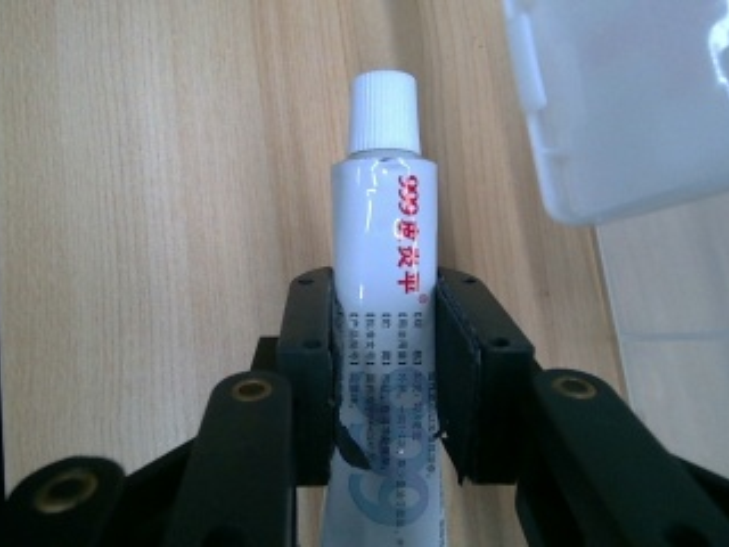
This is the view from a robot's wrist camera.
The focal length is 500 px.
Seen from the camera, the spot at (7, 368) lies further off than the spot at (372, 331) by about 46mm.
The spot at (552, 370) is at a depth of 74mm.
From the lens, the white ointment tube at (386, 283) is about 90mm away.
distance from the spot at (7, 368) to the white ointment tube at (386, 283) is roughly 117mm
